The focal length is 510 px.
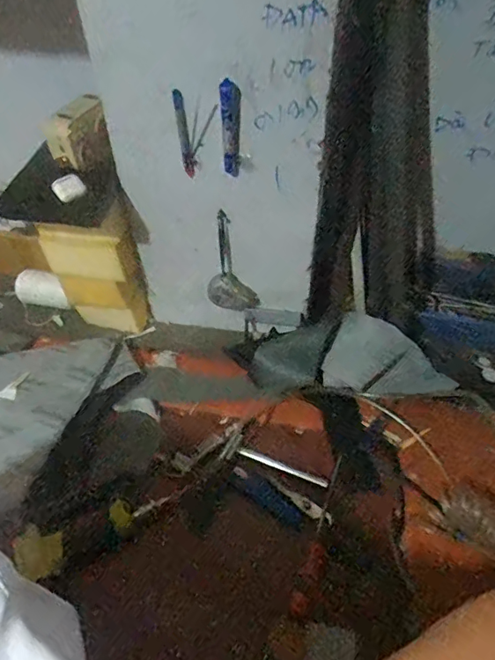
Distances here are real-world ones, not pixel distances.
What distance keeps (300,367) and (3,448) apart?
52.8 centimetres

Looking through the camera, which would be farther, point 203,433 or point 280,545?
point 203,433

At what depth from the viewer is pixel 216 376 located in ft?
3.165

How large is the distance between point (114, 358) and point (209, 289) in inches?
8.51

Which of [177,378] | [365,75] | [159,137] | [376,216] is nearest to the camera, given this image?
[365,75]

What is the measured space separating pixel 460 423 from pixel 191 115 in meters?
0.661

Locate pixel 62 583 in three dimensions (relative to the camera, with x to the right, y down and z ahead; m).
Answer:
(-0.252, 0.345, 0.693)

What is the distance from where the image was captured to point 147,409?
2.955ft

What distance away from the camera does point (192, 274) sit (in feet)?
3.073

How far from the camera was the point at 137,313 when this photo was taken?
3.282 ft

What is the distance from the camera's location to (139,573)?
2.393ft

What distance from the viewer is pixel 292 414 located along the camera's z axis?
35.25 inches

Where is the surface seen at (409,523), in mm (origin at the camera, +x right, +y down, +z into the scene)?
(246, 294, 778)

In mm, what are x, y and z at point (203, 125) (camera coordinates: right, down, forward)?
(-62, -287, 715)

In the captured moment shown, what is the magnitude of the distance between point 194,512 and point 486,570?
0.428 m

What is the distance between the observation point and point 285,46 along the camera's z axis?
2.044 feet

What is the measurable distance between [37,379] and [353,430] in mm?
576

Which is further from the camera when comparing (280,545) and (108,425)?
(108,425)

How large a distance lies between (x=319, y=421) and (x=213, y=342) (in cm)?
26.1

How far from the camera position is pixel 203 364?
3.211ft

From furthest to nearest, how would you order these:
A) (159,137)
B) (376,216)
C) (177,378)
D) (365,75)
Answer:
(177,378)
(376,216)
(159,137)
(365,75)

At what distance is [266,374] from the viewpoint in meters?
0.948

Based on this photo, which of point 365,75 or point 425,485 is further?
point 425,485
